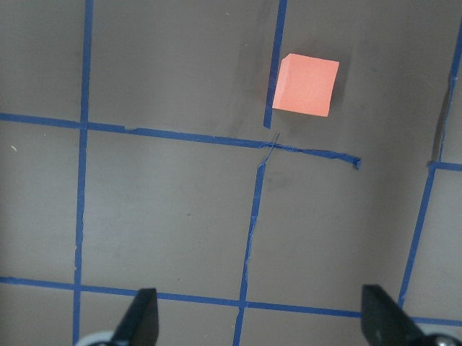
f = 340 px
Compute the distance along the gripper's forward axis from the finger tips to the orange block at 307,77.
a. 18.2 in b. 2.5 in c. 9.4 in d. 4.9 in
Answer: c. 9.4 in
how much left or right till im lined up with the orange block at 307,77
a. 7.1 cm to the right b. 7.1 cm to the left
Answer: a. 7.1 cm to the right
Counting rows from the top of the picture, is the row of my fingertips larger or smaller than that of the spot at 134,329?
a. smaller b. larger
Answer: a. smaller
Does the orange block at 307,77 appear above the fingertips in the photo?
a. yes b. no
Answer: a. yes
